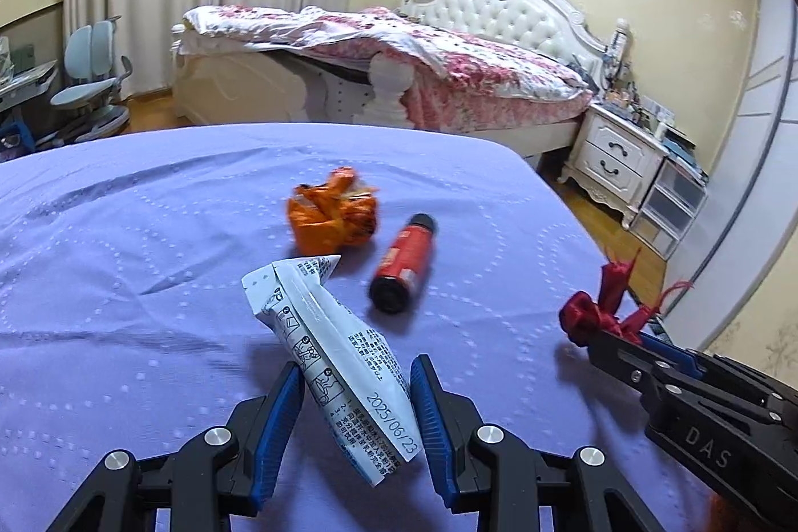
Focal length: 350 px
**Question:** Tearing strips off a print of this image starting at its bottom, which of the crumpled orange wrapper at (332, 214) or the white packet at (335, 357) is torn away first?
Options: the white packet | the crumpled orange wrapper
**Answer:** the white packet

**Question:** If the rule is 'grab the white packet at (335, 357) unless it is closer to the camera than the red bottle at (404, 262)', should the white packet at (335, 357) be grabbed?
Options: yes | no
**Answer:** no

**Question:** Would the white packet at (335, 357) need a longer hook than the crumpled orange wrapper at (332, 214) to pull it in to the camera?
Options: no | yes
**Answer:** no

